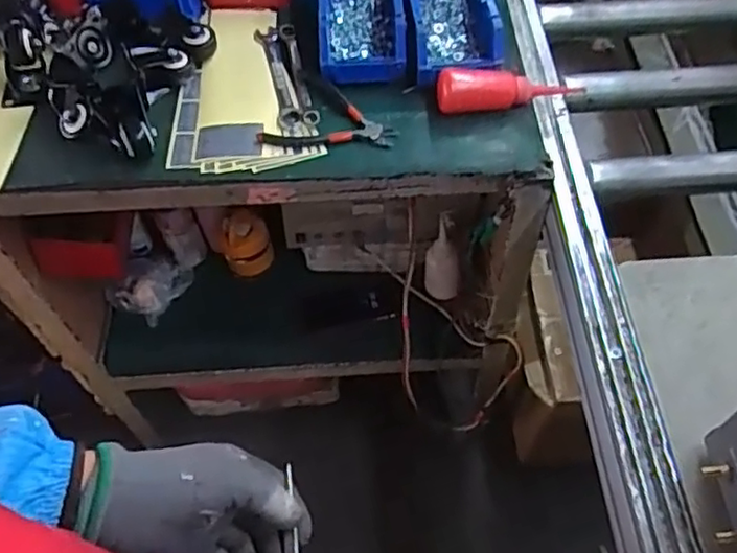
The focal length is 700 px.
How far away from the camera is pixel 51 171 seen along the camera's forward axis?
757mm

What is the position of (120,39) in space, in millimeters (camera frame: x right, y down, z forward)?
(-304, -292, 861)

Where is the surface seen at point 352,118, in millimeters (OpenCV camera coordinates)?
(-18, -179, 790)

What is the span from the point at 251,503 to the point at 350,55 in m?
0.585

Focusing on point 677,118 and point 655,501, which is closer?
point 655,501

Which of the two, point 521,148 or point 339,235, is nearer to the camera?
point 521,148

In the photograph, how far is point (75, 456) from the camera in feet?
1.371

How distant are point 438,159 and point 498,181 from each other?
7.0 cm

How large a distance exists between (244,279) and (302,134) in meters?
0.452

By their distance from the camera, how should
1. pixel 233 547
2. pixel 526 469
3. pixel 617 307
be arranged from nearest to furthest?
pixel 233 547
pixel 617 307
pixel 526 469

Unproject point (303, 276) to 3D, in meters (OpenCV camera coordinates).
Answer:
(-0.110, 0.000, 1.190)

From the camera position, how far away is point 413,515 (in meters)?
1.275

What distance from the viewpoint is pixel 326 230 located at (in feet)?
3.723

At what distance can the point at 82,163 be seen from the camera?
0.768m

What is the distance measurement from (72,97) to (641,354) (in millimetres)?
647

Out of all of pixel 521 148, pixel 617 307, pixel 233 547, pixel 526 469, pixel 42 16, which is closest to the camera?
pixel 233 547

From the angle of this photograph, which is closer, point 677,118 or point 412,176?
point 412,176

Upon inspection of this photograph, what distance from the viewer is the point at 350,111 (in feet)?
2.607

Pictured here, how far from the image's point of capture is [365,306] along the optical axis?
1171 mm

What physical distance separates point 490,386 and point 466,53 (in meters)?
0.591

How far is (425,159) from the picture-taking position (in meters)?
0.764

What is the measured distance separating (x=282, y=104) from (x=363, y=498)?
787 millimetres

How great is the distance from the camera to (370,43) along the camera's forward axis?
868 mm
